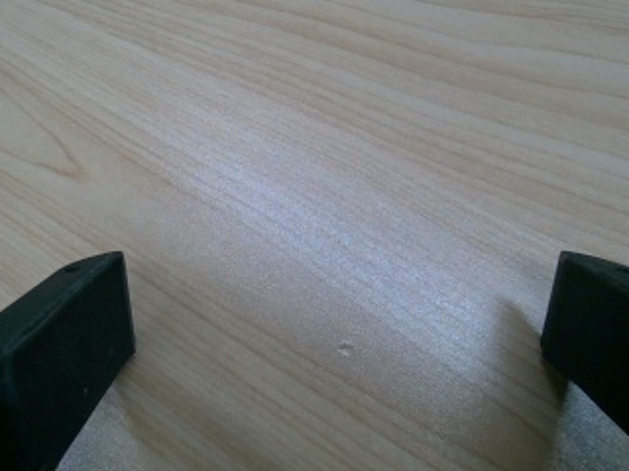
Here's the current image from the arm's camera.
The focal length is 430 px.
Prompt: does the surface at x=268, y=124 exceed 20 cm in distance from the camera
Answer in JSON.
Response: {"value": false}

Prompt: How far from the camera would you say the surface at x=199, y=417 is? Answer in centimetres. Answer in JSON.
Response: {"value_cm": 9.0}

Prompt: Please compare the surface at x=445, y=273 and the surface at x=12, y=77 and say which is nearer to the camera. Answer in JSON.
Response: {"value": "surface at x=445, y=273"}

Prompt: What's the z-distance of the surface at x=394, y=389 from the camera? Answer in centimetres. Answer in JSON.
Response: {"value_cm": 9.3}

